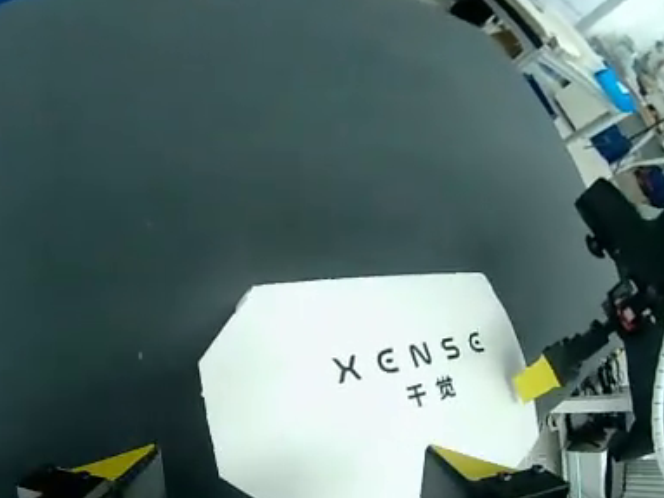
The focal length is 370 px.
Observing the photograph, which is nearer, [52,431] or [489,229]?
[52,431]

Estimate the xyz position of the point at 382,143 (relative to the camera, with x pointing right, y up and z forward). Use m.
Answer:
(0.052, 0.109, 0.360)

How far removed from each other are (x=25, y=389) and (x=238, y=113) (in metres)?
0.277

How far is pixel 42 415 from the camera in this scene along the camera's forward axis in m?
0.159

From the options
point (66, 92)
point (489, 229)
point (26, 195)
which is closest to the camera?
point (26, 195)

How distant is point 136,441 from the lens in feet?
0.589

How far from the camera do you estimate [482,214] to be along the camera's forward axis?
1.270ft

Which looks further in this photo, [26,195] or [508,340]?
[508,340]

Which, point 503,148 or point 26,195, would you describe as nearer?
point 26,195

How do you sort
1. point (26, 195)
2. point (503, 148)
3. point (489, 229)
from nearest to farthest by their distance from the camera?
point (26, 195) < point (489, 229) < point (503, 148)

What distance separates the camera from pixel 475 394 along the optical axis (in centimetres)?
23.0

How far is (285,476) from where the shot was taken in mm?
157

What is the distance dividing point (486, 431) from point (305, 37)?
0.441 meters

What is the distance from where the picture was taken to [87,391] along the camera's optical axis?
0.179 meters

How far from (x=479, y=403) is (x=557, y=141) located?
0.589m

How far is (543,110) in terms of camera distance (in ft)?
2.037

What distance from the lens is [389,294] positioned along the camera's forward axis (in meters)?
0.247

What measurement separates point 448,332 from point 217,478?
190mm

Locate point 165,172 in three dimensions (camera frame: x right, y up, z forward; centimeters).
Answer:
(-12.5, 6.4, 25.8)

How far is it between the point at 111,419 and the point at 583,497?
1.858 m

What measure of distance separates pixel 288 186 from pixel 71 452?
25.3 centimetres

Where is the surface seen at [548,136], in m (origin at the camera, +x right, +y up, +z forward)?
(0.403, 0.230, 0.576)

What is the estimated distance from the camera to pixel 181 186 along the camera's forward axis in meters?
0.259
